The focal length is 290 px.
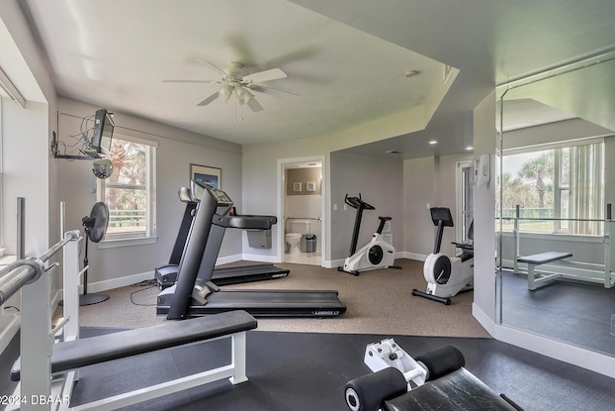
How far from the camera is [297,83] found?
3099mm

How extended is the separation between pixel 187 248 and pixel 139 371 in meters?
1.14

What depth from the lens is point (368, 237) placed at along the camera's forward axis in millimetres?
5832

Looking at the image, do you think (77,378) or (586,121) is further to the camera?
(586,121)

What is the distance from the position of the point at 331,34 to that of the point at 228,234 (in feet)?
14.5

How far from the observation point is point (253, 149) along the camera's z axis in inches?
239

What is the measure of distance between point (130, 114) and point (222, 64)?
7.47 ft

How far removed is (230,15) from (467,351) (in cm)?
309

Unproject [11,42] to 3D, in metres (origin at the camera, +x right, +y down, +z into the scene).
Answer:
(-1.94, -1.07, 1.93)

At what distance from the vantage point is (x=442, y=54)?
2027mm

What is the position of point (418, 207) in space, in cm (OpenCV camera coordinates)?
(234, 4, 614)

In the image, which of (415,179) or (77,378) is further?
(415,179)

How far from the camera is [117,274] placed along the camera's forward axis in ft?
13.3

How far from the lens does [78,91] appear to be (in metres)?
3.36

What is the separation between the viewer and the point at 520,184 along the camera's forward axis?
114 inches

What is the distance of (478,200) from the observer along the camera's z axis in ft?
10.0

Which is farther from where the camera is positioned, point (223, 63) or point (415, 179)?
point (415, 179)

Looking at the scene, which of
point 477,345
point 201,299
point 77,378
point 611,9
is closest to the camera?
point 611,9

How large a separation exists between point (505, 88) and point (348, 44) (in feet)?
4.74

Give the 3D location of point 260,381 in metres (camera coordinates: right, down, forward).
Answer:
(-0.31, 1.17, 1.93)

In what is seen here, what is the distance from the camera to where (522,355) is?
2302 millimetres

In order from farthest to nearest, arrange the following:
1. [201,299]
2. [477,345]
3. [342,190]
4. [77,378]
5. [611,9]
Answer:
[342,190] → [201,299] → [477,345] → [77,378] → [611,9]

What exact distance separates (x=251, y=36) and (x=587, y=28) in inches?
85.6
